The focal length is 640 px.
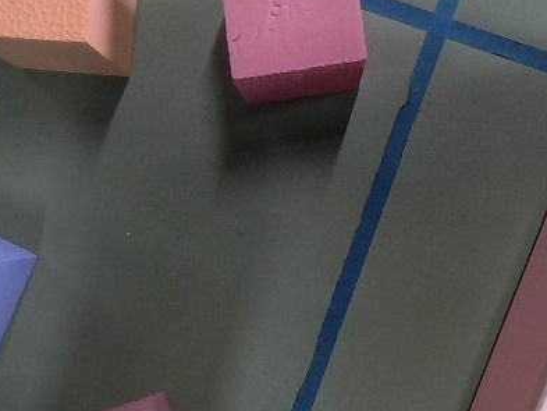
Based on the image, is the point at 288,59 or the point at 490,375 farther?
the point at 490,375

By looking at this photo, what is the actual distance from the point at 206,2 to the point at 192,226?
0.387 feet

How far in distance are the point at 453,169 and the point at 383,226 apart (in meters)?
0.047

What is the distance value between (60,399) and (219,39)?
0.211 metres

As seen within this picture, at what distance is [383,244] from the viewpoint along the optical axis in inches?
13.28

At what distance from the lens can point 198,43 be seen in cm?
34.9

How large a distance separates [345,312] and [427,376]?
5.5 cm

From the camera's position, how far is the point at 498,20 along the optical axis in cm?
33.6

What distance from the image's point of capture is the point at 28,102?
35.5 cm

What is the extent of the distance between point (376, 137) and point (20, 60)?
7.26 inches

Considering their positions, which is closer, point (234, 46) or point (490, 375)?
point (234, 46)

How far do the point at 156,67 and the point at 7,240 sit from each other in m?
0.123

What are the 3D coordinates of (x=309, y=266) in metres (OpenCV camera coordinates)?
(0.019, 0.033, 0.340)

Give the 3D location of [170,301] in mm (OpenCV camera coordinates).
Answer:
(-55, 52, 346)

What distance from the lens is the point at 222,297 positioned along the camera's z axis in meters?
0.343

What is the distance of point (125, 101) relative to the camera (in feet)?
1.151

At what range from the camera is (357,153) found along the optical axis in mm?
340

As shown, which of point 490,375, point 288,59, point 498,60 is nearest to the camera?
point 288,59

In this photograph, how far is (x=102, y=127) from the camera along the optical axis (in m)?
0.351

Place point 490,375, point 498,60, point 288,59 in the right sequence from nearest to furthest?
point 288,59 → point 490,375 → point 498,60

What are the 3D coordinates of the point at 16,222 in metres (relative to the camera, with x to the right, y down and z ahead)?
(-0.138, 0.009, 0.354)

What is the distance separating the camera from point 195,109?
0.348 m

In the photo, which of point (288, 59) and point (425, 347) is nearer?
point (288, 59)
